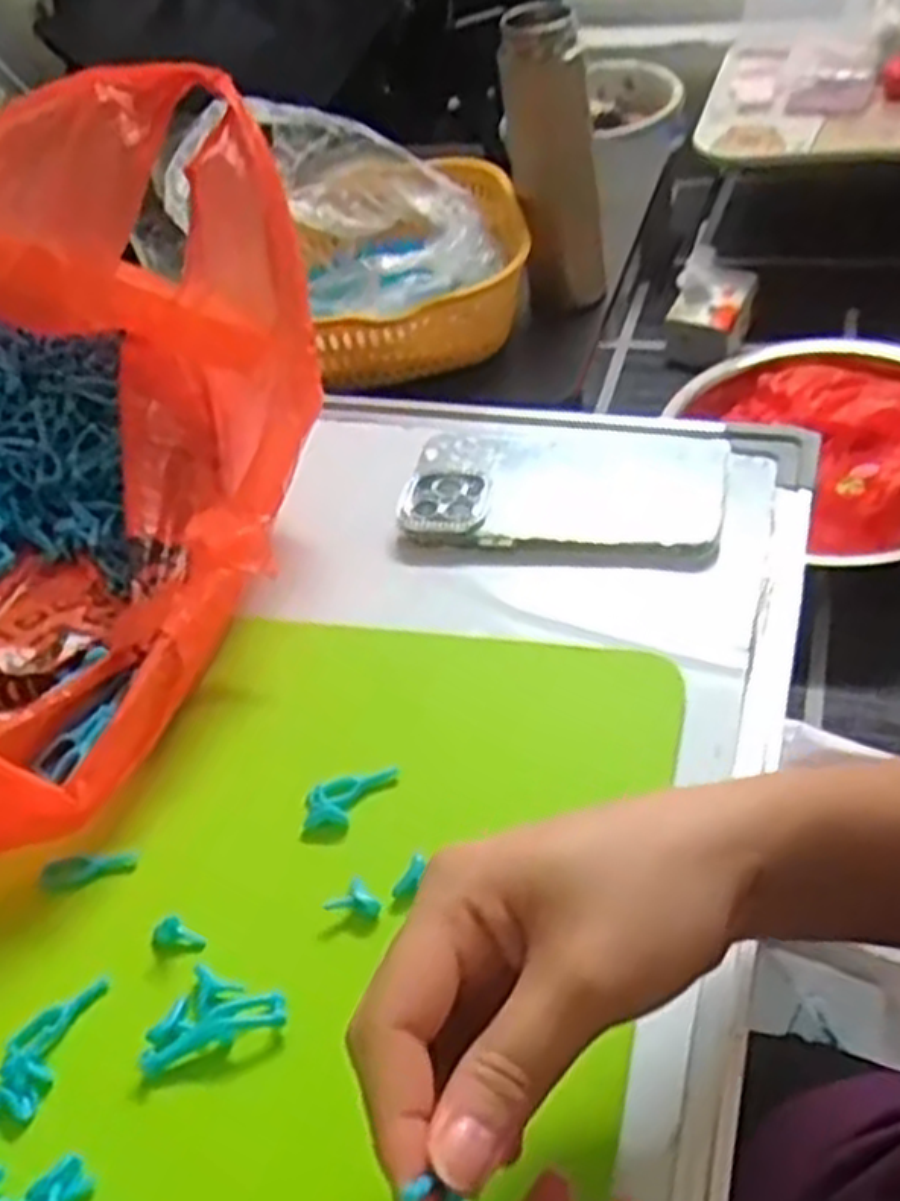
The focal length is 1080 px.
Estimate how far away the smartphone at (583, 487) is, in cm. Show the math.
Edges: (403, 489), (724, 487)
Real size across the view ≈ 16.8 cm
Size in pixels = √((724 - 403)² + (489 - 487)²) = 321 px
Distance from the camera = focal length · real size / size in pixels = 1080 · 16.8 / 321 = 56.5 cm
